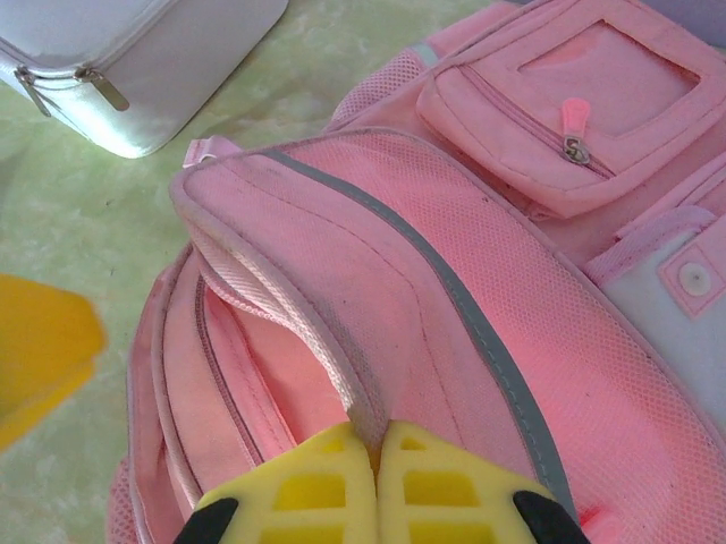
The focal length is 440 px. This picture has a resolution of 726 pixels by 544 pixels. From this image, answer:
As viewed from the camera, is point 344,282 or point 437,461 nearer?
point 437,461

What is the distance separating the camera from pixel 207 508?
2.41 inches

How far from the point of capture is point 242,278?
10.6 cm

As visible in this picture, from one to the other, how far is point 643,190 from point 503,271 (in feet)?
0.322

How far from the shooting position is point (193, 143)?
0.360 metres

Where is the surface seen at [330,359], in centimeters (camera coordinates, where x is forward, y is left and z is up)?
(8.5, 0.7, -1.7)

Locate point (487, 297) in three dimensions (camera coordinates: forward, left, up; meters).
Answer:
(0.183, -0.050, -0.010)

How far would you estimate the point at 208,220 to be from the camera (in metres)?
0.115

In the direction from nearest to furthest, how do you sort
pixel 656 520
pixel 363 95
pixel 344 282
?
1. pixel 344 282
2. pixel 656 520
3. pixel 363 95

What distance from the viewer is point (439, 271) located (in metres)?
0.134

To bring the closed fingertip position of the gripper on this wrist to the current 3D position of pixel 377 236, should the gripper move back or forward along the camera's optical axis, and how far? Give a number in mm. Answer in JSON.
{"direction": "forward", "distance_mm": 36}

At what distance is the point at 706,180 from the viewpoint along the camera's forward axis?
218mm

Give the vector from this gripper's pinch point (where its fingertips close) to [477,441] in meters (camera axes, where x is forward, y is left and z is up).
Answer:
(0.020, -0.027, -0.007)

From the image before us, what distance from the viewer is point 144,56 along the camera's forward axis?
0.305 metres

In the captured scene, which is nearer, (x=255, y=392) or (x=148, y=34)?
(x=255, y=392)

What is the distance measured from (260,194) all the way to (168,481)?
145 mm

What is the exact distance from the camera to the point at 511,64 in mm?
247

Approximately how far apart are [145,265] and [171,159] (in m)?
0.093

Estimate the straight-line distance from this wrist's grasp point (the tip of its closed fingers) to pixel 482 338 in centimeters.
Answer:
4.8

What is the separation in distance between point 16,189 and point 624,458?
1.524ft

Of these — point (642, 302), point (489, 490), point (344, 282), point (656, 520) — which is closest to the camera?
point (489, 490)

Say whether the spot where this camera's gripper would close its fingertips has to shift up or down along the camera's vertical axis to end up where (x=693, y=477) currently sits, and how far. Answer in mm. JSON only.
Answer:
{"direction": "down", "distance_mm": 37}

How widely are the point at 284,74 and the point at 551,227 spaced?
0.886 feet

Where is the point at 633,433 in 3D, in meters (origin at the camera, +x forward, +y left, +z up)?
(0.166, -0.102, -0.061)

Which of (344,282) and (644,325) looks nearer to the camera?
(344,282)

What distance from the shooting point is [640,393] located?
166 millimetres
